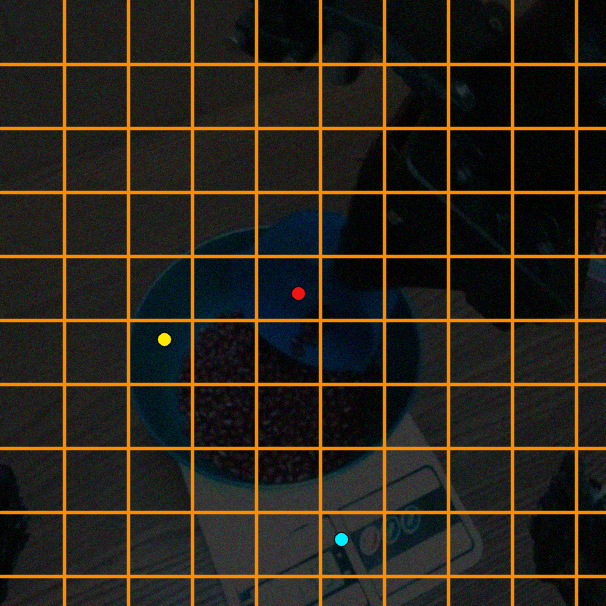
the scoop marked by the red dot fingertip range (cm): 21
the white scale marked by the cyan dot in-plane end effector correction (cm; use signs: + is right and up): [+3, -20]
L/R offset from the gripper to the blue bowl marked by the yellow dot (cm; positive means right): -8
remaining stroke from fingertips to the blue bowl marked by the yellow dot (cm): 23
